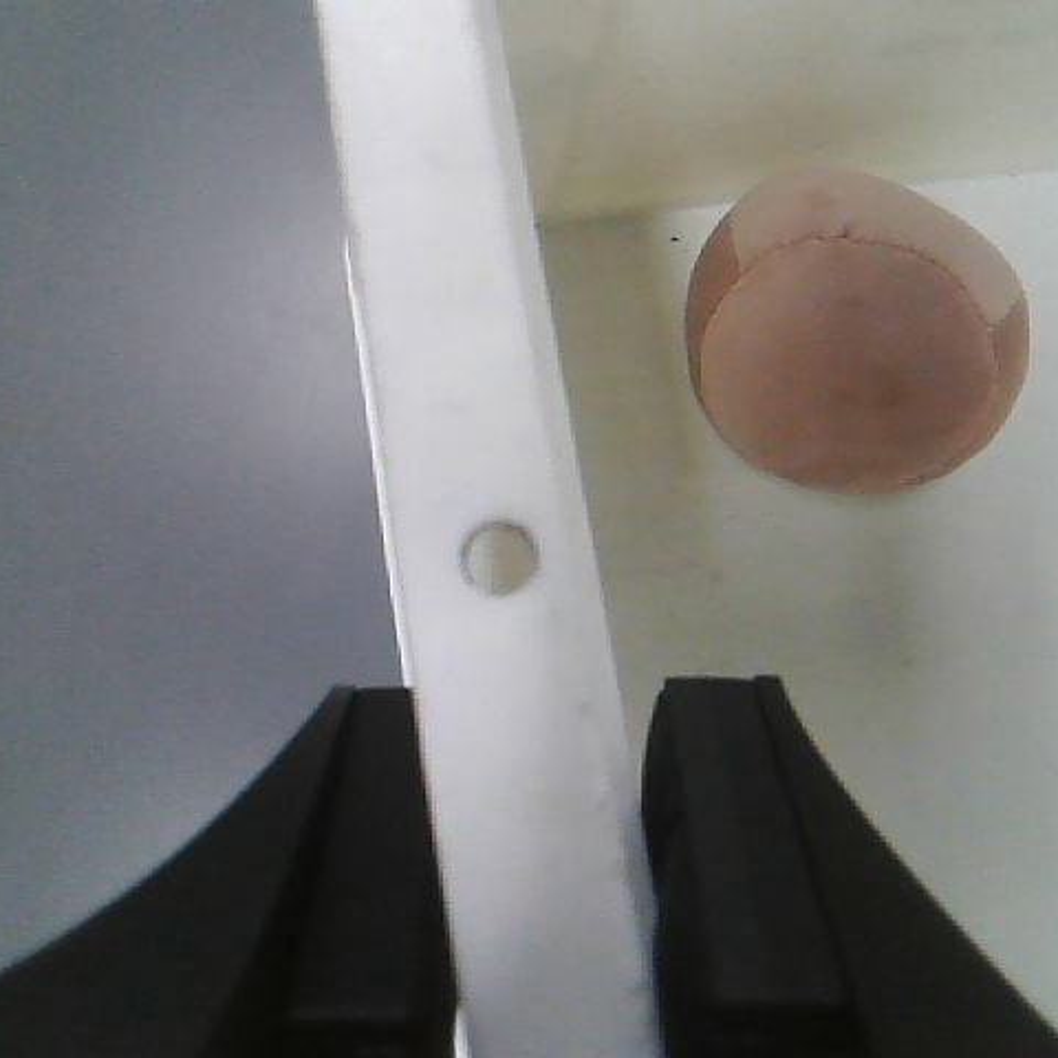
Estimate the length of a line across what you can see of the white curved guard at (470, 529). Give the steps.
Actual size ~ 1.7 cm
Edge pixels: (389, 544), (584, 510)
Size in pixels = sqrt((584 - 389)**2 + (544 - 510)**2) = 198 px
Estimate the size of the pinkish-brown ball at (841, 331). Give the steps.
Actual size ~ 9.5 cm
Edge pixels: (690, 281), (1016, 390)
Size in pixels = sqrt((1016 - 690)**2 + (390 - 281)**2) = 344 px
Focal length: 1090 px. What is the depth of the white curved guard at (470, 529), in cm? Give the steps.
Distance from the camera = focal length * actual size / size in pixels = 1090 * 1.7 / 198 = 9.4 cm
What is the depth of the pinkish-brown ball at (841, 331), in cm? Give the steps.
Distance from the camera = focal length * actual size / size in pixels = 1090 * 9.5 / 344 = 30.1 cm
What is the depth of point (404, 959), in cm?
7.7
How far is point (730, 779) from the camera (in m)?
0.091
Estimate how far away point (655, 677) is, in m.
0.312
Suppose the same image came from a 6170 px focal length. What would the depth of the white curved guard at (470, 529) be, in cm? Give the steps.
Distance from the camera = focal length * actual size / size in pixels = 6170 * 1.7 / 198 = 53.0 cm
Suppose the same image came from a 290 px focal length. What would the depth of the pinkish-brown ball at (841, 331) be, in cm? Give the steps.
Distance from the camera = focal length * actual size / size in pixels = 290 * 9.5 / 344 = 8.0 cm
